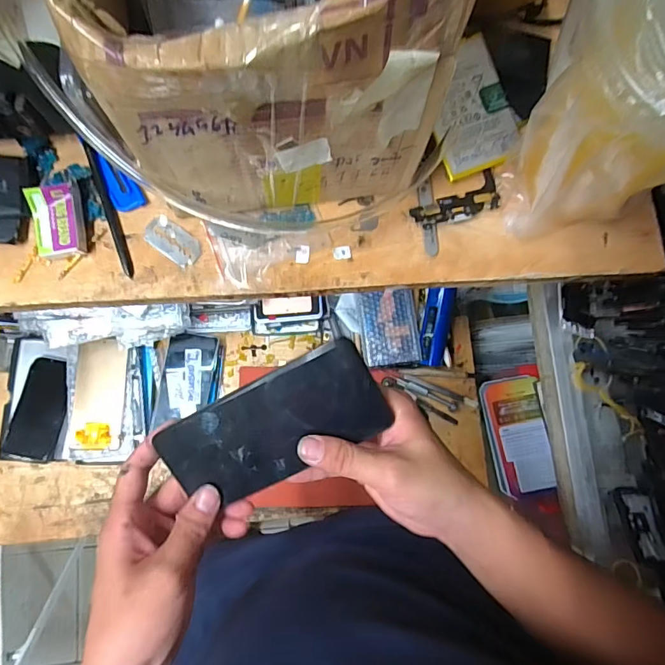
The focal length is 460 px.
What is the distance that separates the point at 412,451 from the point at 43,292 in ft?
0.893

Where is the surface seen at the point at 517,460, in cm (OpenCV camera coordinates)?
(28.1, 19.5, 69.3)

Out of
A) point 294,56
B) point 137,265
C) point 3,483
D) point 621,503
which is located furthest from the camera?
point 3,483

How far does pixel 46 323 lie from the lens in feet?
1.871

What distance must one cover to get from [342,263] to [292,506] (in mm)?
460

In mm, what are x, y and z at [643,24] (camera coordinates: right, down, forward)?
(124, -123, 182)

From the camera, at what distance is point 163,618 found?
283 millimetres

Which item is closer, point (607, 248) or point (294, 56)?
point (294, 56)

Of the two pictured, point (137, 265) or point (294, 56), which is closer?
point (294, 56)

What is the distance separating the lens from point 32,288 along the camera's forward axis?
0.312 metres

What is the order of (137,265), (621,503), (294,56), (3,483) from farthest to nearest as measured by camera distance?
(3,483) → (621,503) → (137,265) → (294,56)

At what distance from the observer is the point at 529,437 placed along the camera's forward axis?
68.6cm

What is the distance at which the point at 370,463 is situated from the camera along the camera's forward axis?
29.8cm

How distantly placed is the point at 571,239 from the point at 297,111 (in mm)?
224

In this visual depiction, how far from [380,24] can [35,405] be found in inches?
27.32

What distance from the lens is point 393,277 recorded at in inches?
12.80

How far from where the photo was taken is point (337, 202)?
1.082 ft

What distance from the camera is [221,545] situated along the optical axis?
2.207 feet

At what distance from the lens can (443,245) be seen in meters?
0.329

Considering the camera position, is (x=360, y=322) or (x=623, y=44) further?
(x=360, y=322)

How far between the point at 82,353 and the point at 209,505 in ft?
1.451

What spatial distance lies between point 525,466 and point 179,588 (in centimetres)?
55.6

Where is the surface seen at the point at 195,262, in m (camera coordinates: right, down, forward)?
(-0.096, -0.049, 0.318)
